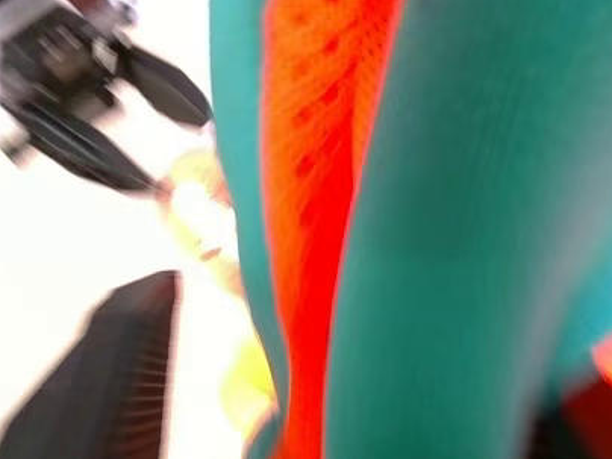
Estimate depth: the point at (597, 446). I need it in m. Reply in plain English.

Its depth is about 0.064 m.

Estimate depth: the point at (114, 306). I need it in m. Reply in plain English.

I'd estimate 0.082 m.

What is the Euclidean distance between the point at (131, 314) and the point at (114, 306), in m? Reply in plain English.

Just about 0.004 m.

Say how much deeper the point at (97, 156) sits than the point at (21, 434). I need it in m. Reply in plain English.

Approximately 0.175 m.

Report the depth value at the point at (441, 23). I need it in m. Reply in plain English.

Approximately 0.060 m.

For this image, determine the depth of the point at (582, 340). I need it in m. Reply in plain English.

That's 0.069 m.

